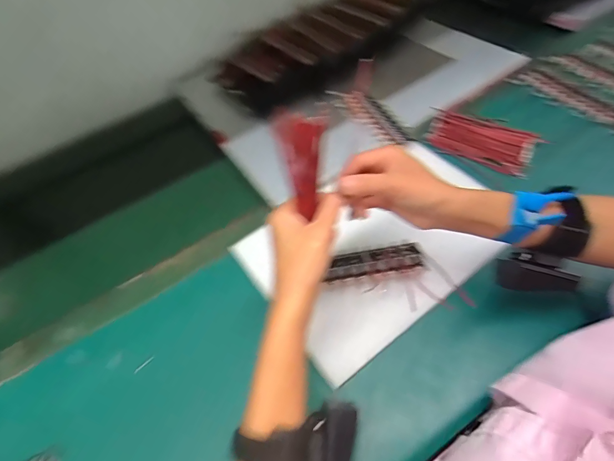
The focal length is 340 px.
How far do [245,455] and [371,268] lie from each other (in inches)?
9.02

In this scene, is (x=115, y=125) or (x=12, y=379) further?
(x=115, y=125)

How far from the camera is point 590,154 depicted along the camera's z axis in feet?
1.563

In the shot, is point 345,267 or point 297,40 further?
point 297,40

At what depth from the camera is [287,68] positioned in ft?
2.014

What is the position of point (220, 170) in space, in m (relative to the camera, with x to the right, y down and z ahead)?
(-0.159, -0.110, 0.626)

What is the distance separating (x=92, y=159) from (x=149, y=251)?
0.191 metres

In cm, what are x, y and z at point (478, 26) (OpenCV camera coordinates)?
(36.9, -43.8, 73.8)

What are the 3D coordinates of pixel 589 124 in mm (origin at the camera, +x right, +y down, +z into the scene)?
(423, -159, 513)

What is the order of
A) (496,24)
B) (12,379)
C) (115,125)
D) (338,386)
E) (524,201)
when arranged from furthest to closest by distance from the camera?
(496,24)
(115,125)
(12,379)
(338,386)
(524,201)

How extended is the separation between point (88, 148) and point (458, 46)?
2.298 ft

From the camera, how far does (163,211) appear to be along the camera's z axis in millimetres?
653

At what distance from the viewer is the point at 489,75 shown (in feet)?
2.141

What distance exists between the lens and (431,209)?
0.976 ft

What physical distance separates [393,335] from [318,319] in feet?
0.264

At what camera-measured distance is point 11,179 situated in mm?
583

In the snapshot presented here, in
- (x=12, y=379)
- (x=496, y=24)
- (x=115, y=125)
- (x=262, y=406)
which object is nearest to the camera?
(x=262, y=406)

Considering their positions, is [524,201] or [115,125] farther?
[115,125]

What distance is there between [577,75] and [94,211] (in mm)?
870

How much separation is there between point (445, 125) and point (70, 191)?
0.647m

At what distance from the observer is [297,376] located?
0.834 feet

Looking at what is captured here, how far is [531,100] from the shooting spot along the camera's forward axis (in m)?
0.557

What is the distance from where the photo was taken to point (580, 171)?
46.7 centimetres
